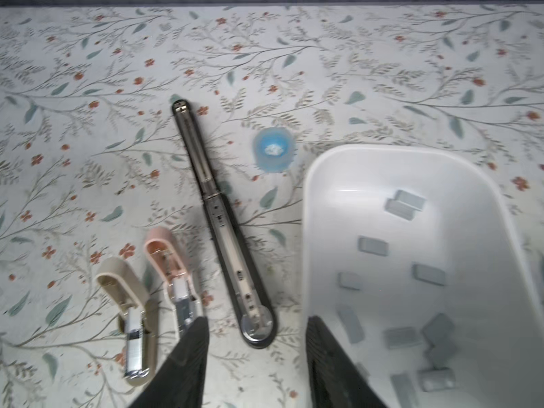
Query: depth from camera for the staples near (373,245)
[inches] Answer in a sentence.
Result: The staples near (373,245) sits 9.7 inches from the camera.
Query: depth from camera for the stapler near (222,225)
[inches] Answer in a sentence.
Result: The stapler near (222,225) sits 9.2 inches from the camera.
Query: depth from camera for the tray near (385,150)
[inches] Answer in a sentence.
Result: The tray near (385,150) sits 8.7 inches from the camera.
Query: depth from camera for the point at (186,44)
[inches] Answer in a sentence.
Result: The point at (186,44) sits 14.8 inches from the camera.
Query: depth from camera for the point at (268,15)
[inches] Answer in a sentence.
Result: The point at (268,15) sits 15.8 inches from the camera.
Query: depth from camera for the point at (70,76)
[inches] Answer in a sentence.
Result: The point at (70,76) sits 13.9 inches from the camera.
